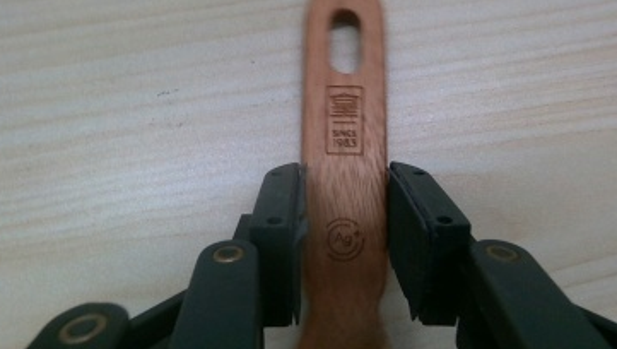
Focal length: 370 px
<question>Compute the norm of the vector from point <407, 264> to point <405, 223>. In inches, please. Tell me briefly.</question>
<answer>They're about 0.3 in apart.</answer>
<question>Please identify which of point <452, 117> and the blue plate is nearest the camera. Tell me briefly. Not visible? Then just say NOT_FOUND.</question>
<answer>NOT_FOUND</answer>
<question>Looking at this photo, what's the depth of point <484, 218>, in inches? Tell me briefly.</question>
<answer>That's 4.4 in.</answer>
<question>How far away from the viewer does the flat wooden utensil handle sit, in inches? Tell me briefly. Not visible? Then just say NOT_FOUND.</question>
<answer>3.6 in or so.</answer>
